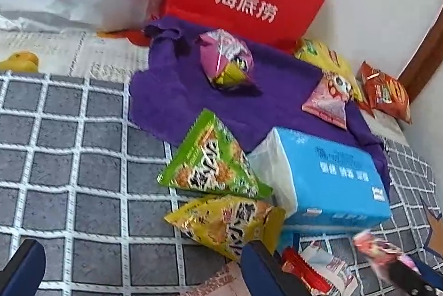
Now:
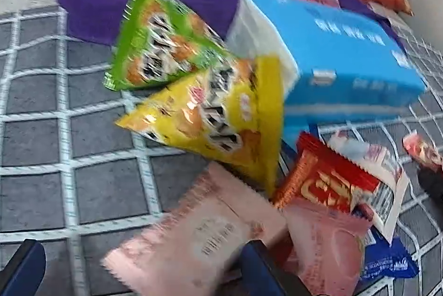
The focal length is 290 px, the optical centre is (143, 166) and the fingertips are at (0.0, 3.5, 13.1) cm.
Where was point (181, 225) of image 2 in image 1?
out of view
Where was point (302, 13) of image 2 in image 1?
[312, 154]
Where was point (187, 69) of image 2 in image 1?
[222, 188]
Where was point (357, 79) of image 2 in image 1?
[336, 213]
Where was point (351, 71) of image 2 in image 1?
[333, 208]
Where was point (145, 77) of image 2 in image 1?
[190, 184]
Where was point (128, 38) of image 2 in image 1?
[185, 151]
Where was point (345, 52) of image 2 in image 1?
[334, 191]
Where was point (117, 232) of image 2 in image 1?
[157, 294]
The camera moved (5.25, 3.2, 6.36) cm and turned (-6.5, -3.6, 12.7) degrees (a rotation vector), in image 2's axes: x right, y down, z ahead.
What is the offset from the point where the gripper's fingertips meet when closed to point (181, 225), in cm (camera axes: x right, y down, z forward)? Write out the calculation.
Same point in image 1: out of view, so can't triangulate
Estimated depth: about 12.9 cm
Right of the camera = (x - centre x) * depth / focal length = (181 - 143) * 12.9 / 290 = 1.7 cm
Down from the camera = (y - centre y) * depth / focal length = (225 - 166) * 12.9 / 290 = 2.6 cm
From the fingertips = (right, down, depth) - fingertips = (1.7, 2.6, 12.9) - (0.0, 3.5, 13.1) = (1.7, -0.9, -0.2) cm
Between the fingers? yes
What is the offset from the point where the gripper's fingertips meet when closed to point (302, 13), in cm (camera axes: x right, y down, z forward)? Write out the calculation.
Same point in image 1: (312, 154)
Lens distortion: too large to triangulate
Estimated depth: about 15.4 cm
Right of the camera: about 10.7 cm
Down from the camera: about -10.3 cm
From the fingertips = (right, down, depth) - fingertips = (10.7, -10.3, 15.4) - (0.0, 3.5, 13.1) = (10.7, -13.8, 2.3) cm
Between the fingers? no
